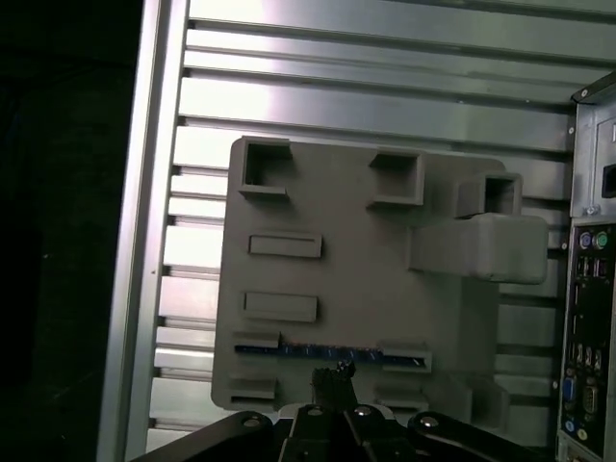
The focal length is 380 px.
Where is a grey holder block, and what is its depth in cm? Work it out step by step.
Location: (491, 192)
Opposite edges: (456, 194), (521, 194)
Apparent size = 521 - 456 = 65 px
Actual size: about 4.4 cm
Distance from the camera = focal length * actual size / apparent size = 380 * 4.4 / 65 = 25.7 cm
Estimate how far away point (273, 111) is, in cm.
30.2
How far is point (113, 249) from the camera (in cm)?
105.7
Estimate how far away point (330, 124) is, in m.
0.30
